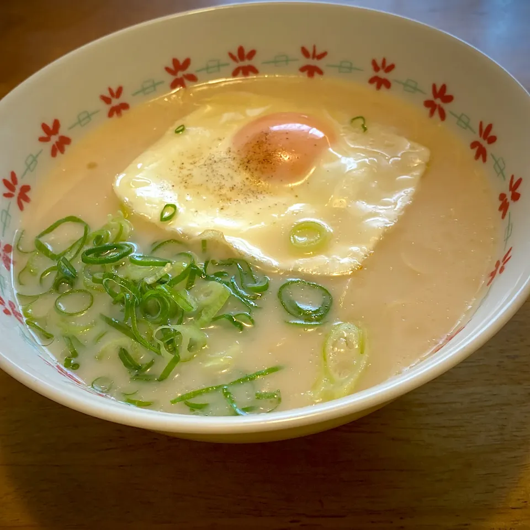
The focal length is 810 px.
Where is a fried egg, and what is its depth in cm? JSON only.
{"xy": [277, 180], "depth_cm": 27.4}
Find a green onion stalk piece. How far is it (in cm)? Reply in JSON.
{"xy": [340, 362], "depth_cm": 22.5}
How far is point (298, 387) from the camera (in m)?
0.222
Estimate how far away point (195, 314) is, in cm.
23.7
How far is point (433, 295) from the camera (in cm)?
24.0
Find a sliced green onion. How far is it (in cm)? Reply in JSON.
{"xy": [231, 383], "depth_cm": 22.3}
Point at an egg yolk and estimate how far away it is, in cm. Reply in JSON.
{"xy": [282, 146], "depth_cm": 28.0}
